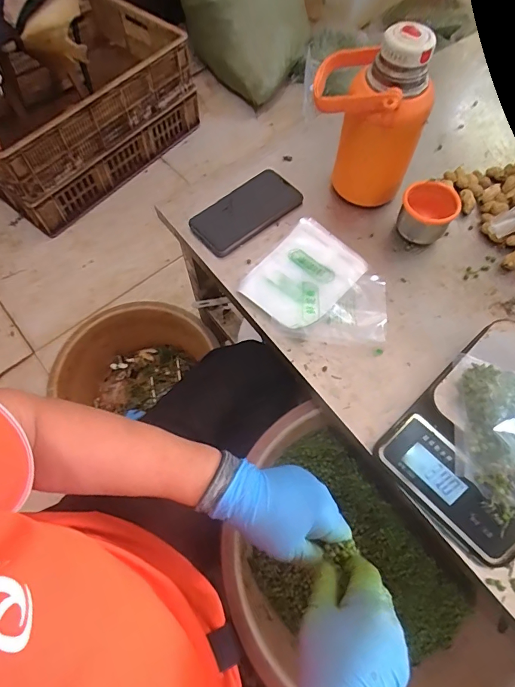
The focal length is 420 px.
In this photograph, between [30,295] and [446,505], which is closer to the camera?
[446,505]

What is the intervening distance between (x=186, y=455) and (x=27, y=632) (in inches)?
7.50

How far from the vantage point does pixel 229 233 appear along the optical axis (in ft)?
1.898

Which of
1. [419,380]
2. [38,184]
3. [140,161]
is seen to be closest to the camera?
[419,380]

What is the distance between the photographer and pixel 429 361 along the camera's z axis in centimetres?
49.1

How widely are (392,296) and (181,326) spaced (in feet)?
1.703

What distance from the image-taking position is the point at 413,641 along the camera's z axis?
0.541 m

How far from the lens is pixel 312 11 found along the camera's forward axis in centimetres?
163.1

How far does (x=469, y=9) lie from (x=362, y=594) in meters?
2.089

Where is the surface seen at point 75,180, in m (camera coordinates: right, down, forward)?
(-0.497, -0.445, 1.147)

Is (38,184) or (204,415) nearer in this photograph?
(204,415)

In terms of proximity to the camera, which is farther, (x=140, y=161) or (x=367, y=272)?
(x=140, y=161)

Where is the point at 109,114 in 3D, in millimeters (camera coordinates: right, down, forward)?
(-392, -605, 1108)

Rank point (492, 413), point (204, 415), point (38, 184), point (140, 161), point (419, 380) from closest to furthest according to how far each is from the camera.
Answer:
point (492, 413) < point (419, 380) < point (204, 415) < point (38, 184) < point (140, 161)

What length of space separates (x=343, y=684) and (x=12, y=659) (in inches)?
8.41

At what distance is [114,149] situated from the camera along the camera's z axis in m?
1.188

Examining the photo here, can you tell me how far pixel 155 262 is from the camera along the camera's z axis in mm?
1138

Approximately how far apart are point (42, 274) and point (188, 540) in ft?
2.977

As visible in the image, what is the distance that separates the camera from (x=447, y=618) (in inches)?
21.54

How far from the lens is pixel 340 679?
28.3 cm

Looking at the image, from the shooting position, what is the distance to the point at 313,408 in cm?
55.0

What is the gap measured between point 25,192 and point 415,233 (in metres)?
0.973

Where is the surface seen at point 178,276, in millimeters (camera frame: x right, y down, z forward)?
(-207, -177, 1104)
